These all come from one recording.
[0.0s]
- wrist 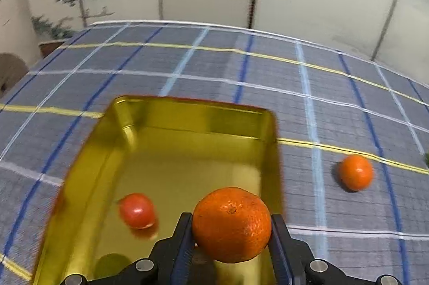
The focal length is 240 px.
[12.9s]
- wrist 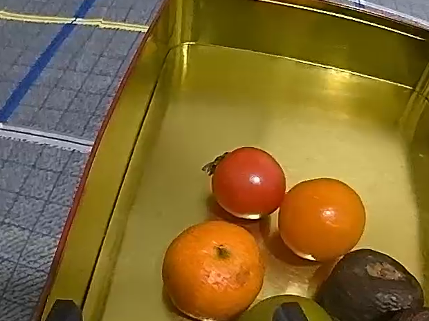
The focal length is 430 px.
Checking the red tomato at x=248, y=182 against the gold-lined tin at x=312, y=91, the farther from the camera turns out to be the gold-lined tin.
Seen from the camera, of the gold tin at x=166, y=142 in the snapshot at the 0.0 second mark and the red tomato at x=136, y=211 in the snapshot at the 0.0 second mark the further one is the gold tin.
